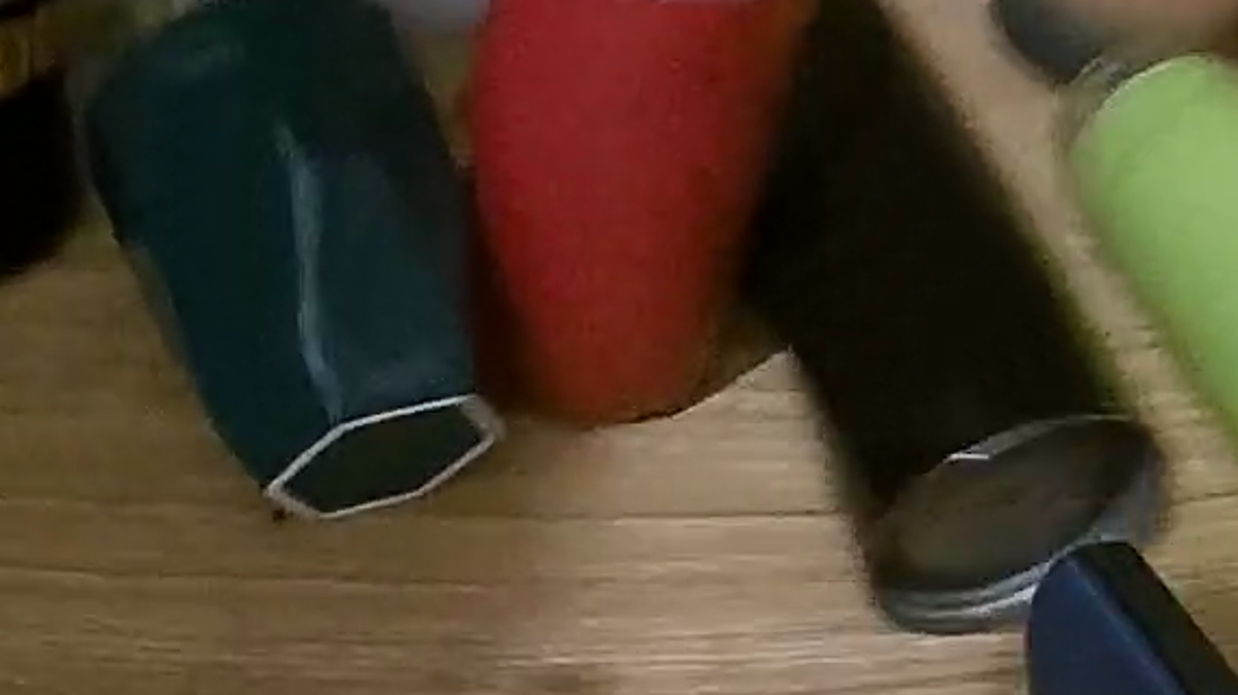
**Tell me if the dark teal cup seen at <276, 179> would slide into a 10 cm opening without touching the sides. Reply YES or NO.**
YES

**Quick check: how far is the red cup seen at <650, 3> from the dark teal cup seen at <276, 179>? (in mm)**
74 mm

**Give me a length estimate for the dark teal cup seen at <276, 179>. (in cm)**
10.4 cm

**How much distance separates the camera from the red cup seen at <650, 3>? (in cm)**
22.2 cm

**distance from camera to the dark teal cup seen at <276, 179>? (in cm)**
24.0 cm

